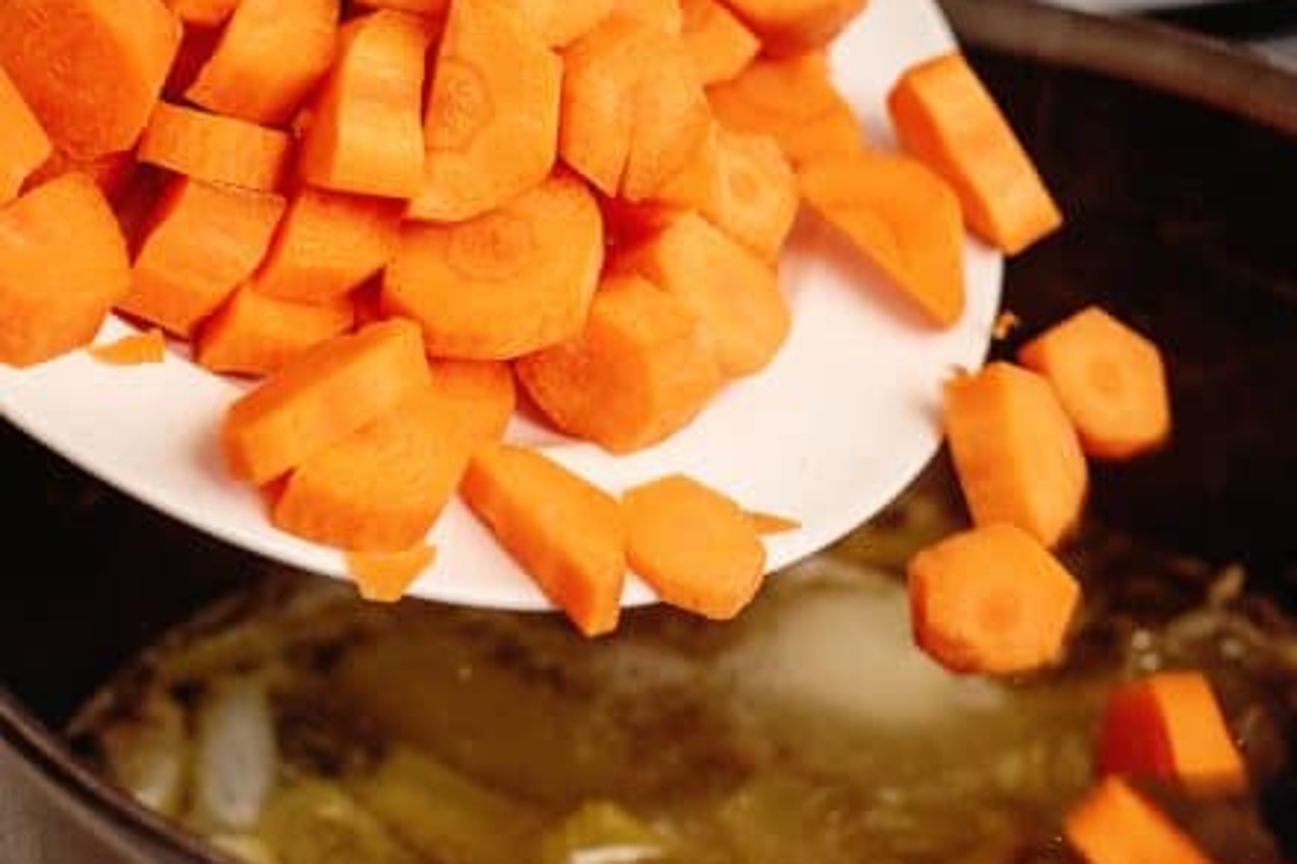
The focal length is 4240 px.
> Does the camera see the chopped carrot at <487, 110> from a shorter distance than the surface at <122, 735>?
yes
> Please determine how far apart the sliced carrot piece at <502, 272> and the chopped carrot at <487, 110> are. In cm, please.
Approximately 2.2 cm.
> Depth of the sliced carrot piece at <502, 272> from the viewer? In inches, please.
The camera is 22.0 in from the sliced carrot piece at <502, 272>.
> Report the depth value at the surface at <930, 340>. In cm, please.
I'd estimate 60.1 cm.
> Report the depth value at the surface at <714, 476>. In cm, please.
About 57.5 cm.
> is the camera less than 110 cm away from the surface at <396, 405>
yes
